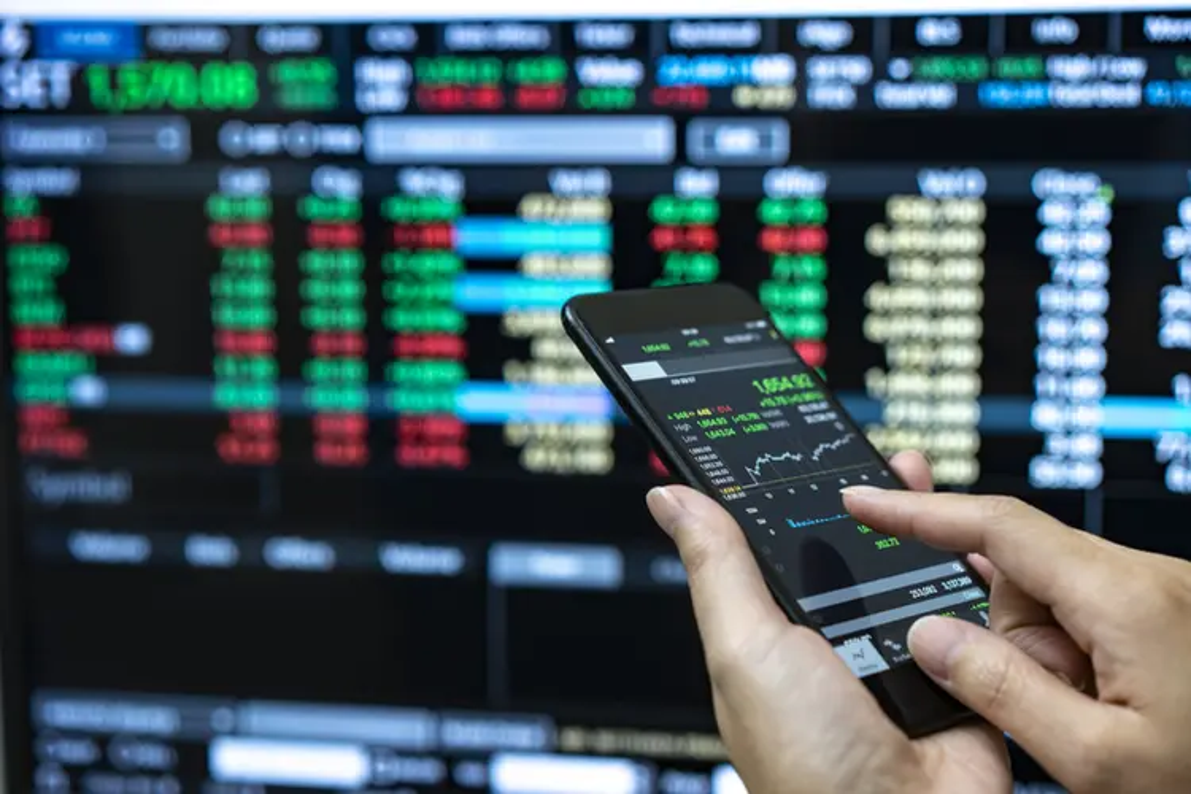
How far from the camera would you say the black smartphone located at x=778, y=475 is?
50.9cm
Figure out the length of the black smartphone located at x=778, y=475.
13.0cm
